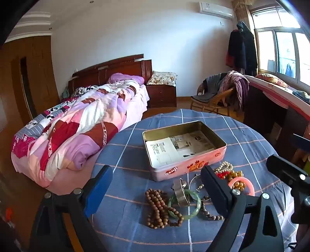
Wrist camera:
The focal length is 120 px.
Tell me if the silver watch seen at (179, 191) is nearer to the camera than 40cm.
yes
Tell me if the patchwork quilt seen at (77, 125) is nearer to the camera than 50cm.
no
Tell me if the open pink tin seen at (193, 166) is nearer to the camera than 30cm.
yes
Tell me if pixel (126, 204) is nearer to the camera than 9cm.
no
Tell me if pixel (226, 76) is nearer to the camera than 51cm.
no
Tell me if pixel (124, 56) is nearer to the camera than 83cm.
no
